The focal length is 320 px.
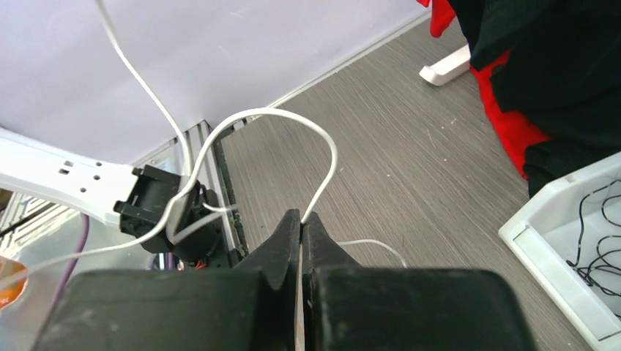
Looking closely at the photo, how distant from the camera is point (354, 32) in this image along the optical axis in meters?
0.664

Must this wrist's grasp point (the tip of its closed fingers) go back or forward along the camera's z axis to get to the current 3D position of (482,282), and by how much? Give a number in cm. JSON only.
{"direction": "back", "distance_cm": 11.6}

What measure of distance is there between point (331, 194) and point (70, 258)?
50.3 cm

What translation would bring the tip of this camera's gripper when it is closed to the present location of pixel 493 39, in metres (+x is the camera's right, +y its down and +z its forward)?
(0.110, -0.098, 0.030)

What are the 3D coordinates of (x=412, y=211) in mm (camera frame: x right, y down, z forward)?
(127, 39, 379)

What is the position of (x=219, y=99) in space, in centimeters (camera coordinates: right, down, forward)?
(-18.3, -16.9, 66.3)

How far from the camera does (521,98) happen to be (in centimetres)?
31.9

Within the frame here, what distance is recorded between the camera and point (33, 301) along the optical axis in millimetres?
549

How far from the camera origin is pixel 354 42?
675mm

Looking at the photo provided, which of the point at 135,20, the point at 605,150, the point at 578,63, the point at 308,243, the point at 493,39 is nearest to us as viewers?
the point at 308,243

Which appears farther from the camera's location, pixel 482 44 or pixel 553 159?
pixel 553 159

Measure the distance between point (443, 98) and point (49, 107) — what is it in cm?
67.1

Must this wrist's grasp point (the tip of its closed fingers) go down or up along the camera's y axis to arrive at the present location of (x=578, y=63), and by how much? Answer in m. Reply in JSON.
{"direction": "up", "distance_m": 0.109}

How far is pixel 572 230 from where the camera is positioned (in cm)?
30.0

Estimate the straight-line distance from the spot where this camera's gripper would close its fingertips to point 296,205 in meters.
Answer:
0.304

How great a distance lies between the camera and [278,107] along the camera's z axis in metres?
0.608

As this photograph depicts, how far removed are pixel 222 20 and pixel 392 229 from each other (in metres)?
0.467

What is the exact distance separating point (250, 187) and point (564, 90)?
1.335 ft

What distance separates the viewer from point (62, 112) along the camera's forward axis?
22.68 inches

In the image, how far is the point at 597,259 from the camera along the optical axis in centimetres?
27.8

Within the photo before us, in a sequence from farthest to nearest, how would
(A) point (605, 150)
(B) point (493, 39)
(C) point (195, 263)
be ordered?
(C) point (195, 263), (A) point (605, 150), (B) point (493, 39)

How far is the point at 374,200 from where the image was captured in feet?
1.341

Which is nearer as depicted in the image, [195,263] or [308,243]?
[308,243]

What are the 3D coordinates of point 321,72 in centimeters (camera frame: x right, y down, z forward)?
(3.3, -23.3, 68.6)

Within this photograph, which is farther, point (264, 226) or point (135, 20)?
point (135, 20)

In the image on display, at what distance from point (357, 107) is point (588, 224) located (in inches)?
13.10

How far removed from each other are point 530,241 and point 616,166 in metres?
0.086
